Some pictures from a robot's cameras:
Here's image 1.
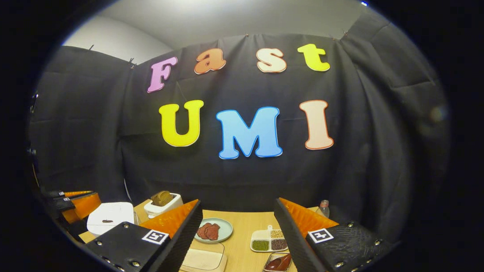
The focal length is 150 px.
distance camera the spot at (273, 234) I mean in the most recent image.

518 mm

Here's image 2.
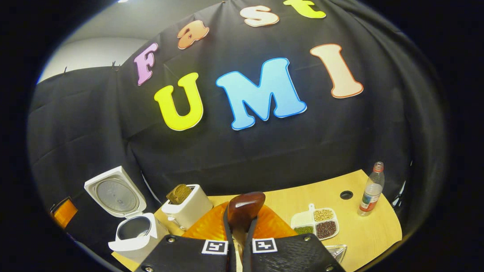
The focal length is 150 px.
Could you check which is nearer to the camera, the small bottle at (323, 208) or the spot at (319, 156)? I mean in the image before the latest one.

The small bottle at (323, 208)

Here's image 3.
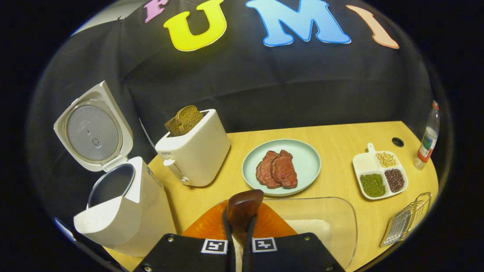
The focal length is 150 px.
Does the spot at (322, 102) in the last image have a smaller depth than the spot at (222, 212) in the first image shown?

Yes

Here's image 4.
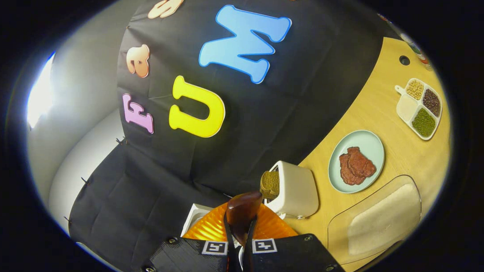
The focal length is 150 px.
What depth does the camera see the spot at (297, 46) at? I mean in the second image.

551 mm

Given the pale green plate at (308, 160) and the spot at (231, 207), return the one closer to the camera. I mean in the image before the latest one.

The spot at (231, 207)

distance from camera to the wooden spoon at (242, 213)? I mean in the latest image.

91 mm

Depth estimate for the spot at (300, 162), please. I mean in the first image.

786 mm

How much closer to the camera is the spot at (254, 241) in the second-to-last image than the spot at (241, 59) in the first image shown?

810 mm

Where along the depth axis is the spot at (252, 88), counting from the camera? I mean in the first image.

846 mm

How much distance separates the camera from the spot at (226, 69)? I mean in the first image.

872 mm

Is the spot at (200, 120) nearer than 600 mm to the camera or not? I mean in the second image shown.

No

